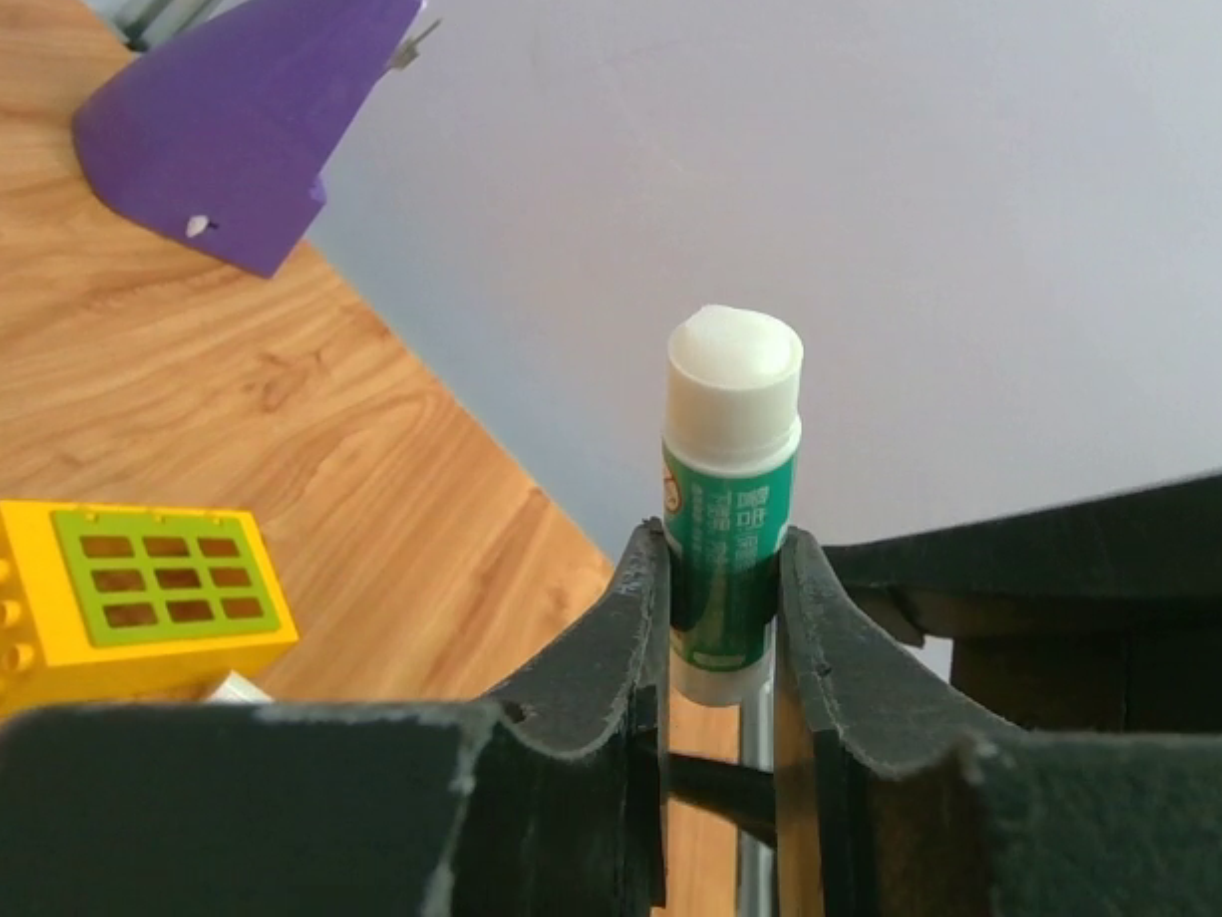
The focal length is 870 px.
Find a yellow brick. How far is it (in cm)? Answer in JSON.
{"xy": [122, 599], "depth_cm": 30.0}
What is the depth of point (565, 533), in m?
0.68
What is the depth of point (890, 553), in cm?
15.5
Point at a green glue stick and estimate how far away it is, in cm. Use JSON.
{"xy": [732, 529], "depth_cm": 12.3}
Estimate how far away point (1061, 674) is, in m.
0.16
